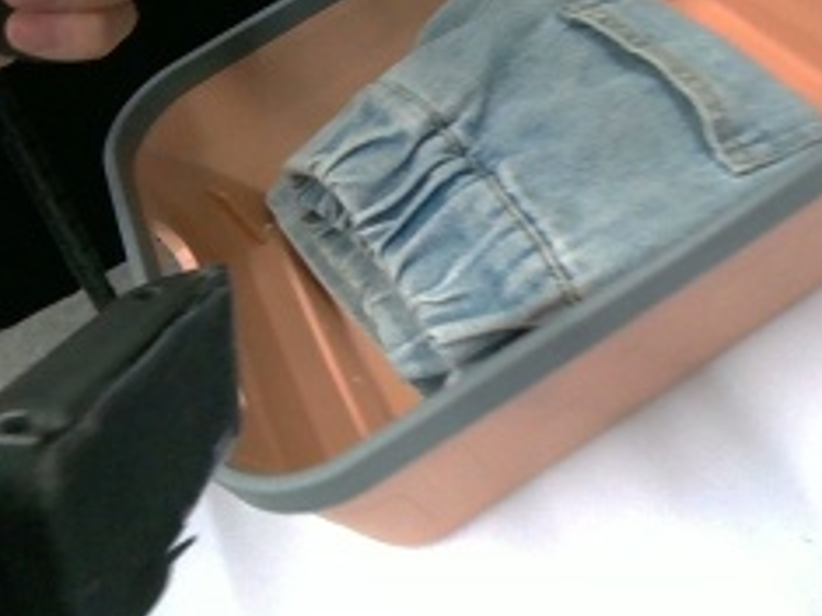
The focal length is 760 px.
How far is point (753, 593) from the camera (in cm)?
21.8
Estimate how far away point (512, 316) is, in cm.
21.0
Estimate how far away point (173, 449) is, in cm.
7.5
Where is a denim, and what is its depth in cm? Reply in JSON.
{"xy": [568, 127], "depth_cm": 24.2}
